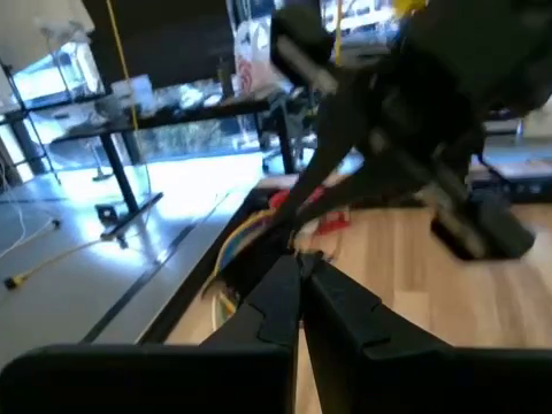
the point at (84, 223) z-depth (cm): 305.7
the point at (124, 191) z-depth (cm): 295.3
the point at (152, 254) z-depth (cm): 238.2
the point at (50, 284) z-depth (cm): 226.5
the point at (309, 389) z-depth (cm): 37.0
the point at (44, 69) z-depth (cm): 358.6
